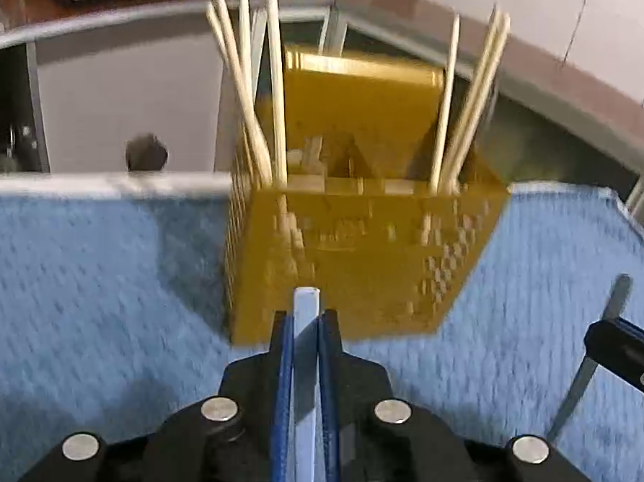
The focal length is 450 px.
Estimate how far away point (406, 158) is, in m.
0.300
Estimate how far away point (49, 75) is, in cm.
82.4
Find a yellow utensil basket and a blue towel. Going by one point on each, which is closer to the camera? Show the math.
Yellow utensil basket: pixel (358, 226), depth ~ 22.7 cm
Blue towel: pixel (58, 297), depth ~ 27.2 cm
Compare the depths: 22.7 < 27.2
Closer to the camera: yellow utensil basket
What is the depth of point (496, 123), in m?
1.079
